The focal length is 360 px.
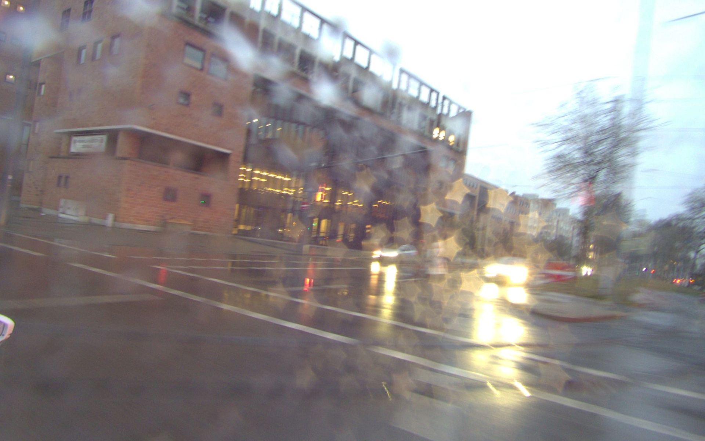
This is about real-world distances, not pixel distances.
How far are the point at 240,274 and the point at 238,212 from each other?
4761 millimetres

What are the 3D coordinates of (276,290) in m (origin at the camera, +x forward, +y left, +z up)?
(29.66, 6.34, -4.74)

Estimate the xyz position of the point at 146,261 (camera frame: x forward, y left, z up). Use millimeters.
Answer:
(24684, 14159, -2069)

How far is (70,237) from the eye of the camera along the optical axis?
53.0ft

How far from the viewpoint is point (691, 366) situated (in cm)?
652

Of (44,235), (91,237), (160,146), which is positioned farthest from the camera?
(160,146)

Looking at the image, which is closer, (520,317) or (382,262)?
(520,317)

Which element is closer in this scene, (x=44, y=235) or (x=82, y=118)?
(x=44, y=235)

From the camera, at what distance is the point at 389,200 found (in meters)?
36.1

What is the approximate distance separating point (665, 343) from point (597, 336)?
54.2 inches

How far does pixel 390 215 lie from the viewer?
36269mm

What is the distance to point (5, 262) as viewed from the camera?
7778 mm

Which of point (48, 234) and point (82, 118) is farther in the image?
point (82, 118)

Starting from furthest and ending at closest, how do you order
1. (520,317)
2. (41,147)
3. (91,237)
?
(41,147) → (91,237) → (520,317)

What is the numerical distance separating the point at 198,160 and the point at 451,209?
31.9m

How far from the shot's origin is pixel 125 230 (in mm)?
23763

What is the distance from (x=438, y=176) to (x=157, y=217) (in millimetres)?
32729

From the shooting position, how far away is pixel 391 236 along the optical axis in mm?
37125

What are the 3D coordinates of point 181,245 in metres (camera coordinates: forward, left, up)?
(19.49, 9.27, -0.77)

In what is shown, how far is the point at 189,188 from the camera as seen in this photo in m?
26.2

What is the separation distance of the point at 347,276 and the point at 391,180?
919 inches

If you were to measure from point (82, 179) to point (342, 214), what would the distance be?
72.3 ft

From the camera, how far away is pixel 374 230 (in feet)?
114
